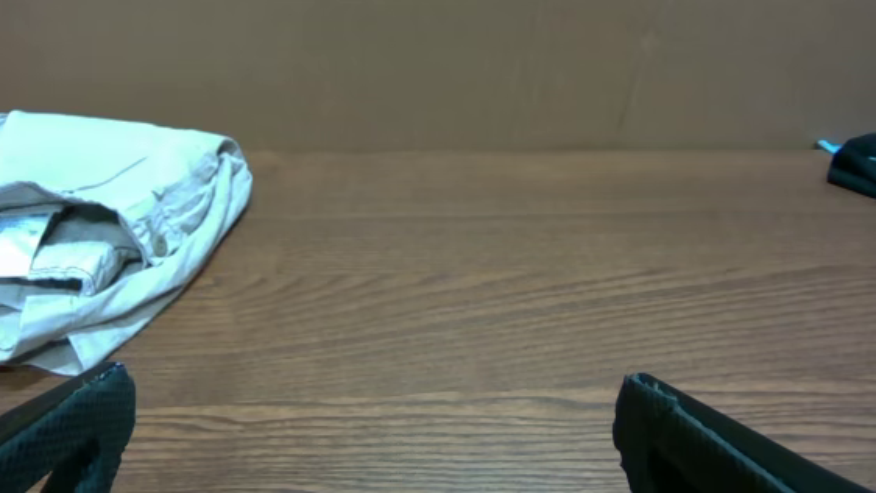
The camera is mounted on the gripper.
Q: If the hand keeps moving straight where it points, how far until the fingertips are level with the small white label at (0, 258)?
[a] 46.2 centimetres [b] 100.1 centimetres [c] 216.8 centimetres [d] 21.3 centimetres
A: [d] 21.3 centimetres
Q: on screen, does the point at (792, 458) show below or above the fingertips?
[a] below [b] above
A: [a] below
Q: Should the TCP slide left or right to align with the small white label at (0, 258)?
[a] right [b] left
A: [b] left
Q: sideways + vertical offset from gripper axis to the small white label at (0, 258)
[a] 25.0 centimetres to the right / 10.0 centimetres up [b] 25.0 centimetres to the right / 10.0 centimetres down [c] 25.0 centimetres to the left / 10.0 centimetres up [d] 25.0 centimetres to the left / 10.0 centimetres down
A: [d] 25.0 centimetres to the left / 10.0 centimetres down
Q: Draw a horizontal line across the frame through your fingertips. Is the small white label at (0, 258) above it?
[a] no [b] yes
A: [b] yes
